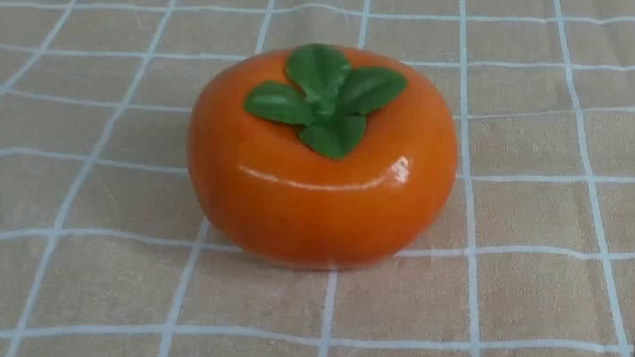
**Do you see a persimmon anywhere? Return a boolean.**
True

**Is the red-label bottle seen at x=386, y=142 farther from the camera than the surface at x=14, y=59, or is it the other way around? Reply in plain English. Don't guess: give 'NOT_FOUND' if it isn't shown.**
NOT_FOUND

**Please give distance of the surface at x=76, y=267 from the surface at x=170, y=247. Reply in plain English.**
Around 1.2 in, point to point.

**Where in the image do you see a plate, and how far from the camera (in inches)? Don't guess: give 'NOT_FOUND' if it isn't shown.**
NOT_FOUND

